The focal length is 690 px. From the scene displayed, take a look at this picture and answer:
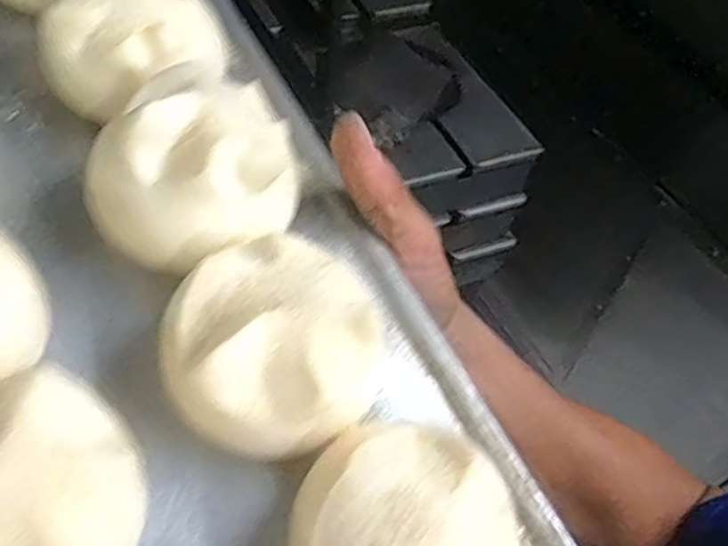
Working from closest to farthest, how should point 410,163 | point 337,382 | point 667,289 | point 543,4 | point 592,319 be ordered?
point 337,382
point 410,163
point 543,4
point 667,289
point 592,319

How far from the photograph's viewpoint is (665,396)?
4.652 feet

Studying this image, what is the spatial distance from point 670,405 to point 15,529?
1474 mm

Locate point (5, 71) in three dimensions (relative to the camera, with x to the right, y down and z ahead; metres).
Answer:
(-0.146, -0.082, 0.280)

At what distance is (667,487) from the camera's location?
1.229 ft

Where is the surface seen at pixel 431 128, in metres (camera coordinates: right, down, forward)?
(0.101, -0.217, 1.031)

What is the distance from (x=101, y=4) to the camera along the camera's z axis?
24.4 centimetres

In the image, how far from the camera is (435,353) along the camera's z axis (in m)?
0.26

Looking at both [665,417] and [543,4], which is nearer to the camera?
[543,4]

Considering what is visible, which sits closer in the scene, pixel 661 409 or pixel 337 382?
pixel 337 382

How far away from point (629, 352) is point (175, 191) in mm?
1361

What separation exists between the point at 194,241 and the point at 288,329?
5.2cm

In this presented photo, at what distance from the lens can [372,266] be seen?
27.0 cm

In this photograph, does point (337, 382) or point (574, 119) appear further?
point (574, 119)

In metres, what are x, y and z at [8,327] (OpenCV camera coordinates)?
(-0.101, 0.016, 0.196)

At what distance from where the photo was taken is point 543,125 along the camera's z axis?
128.1 cm

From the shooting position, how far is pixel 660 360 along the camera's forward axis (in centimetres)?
138.5

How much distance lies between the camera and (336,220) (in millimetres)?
277

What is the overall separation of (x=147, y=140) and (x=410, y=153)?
32.28 inches

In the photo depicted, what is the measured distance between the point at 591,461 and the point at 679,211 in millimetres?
860

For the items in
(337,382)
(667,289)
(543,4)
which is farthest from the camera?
(667,289)

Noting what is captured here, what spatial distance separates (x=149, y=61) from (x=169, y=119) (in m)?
0.05

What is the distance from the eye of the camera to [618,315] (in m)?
1.39
